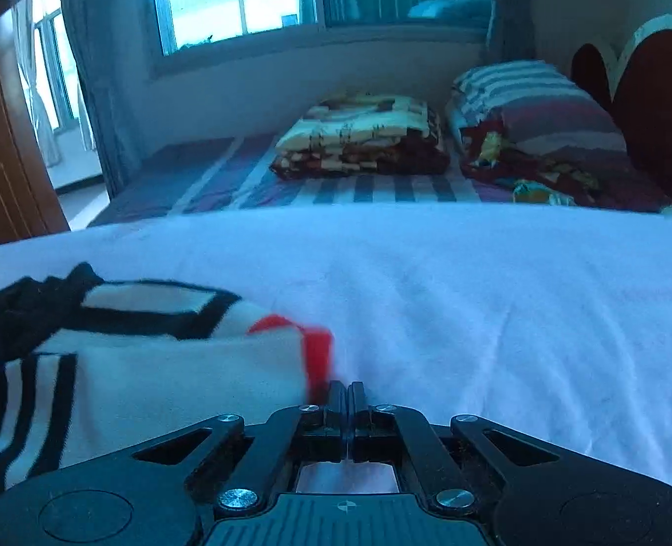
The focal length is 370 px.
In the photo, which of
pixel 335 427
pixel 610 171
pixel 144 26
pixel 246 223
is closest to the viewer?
pixel 335 427

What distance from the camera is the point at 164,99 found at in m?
1.47

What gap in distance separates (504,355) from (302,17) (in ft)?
5.64

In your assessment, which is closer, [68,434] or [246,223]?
[68,434]

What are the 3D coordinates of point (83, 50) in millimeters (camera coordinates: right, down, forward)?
(-1149, -1043, 1150)

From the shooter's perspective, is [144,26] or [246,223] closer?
[246,223]

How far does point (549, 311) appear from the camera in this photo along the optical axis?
0.17m

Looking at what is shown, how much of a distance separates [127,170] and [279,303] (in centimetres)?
175.3

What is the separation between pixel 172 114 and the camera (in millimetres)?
1509

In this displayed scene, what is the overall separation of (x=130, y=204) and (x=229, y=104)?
68.1 centimetres

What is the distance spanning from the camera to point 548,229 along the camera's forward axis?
0.23 m

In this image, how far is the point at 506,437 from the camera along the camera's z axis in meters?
0.07

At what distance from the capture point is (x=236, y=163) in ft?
4.10

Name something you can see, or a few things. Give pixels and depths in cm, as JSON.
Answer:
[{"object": "sweater", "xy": [149, 371], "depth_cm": 14.6}]

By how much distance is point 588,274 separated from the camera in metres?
0.19

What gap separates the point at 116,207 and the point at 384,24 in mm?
1279

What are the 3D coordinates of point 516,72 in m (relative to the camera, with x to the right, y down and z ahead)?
(0.606, -0.705, 1.023)

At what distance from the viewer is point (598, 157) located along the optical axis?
0.81m
